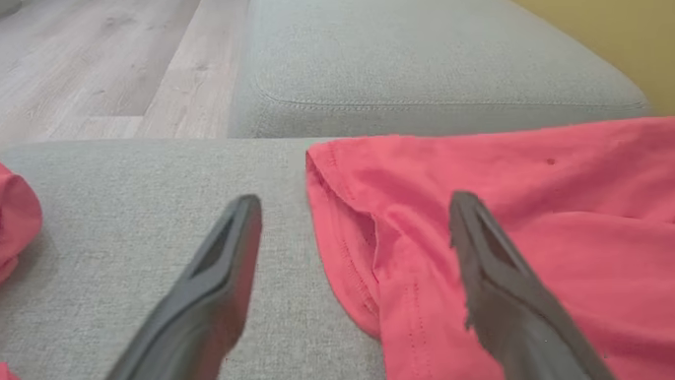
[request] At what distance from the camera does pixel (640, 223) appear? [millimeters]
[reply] That's 272 millimeters.
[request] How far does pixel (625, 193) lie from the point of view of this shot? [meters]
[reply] Roughly 0.298 meters from the viewpoint.
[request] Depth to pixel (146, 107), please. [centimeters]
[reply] It's about 124.7 centimeters away.
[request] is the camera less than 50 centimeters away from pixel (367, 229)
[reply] yes
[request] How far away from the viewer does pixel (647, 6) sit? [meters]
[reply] I'd say 0.686 meters.
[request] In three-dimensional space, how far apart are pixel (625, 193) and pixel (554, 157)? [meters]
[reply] That's roughly 0.048 meters.
